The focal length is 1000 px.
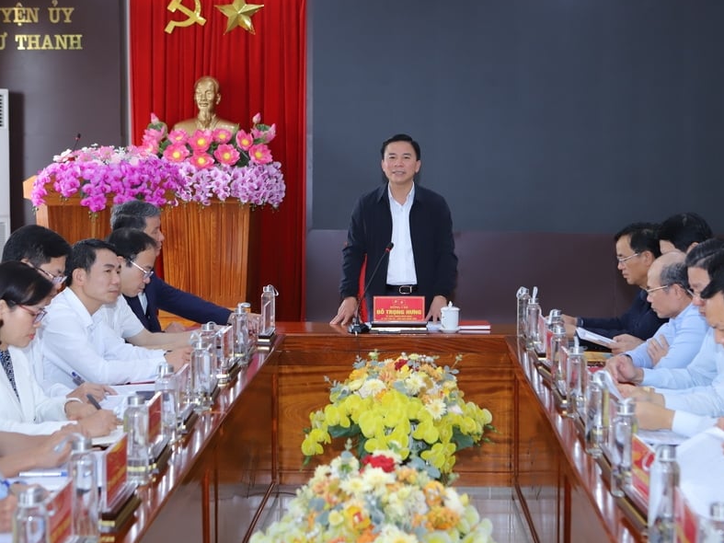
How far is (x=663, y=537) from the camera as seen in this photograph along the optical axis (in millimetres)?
1544

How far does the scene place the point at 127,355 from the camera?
3.20 meters

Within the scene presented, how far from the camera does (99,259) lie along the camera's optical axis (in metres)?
3.04

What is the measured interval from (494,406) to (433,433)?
106cm

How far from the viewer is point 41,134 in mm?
6766

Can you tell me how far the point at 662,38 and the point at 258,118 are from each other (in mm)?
2624

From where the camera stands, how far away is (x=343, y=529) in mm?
1475

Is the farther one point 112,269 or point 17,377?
point 112,269

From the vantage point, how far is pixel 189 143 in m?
5.51

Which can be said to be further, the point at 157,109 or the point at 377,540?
the point at 157,109

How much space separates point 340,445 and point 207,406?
926mm

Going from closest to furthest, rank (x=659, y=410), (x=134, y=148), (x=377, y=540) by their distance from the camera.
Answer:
(x=377, y=540), (x=659, y=410), (x=134, y=148)

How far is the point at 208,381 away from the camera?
2647mm

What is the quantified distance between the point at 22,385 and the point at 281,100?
444cm

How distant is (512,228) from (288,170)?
1551 millimetres

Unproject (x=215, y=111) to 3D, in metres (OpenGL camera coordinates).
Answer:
(-0.97, 1.06, -6.65)

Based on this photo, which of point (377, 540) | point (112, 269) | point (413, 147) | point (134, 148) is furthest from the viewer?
point (134, 148)

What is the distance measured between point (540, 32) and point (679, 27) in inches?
34.5

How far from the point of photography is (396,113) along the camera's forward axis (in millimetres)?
6456

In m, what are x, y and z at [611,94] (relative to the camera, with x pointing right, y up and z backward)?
(1.59, 1.13, -6.39)

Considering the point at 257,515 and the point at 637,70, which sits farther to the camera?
the point at 637,70

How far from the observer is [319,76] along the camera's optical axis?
6417 millimetres

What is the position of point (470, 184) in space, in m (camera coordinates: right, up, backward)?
(0.70, 0.56, -6.44)
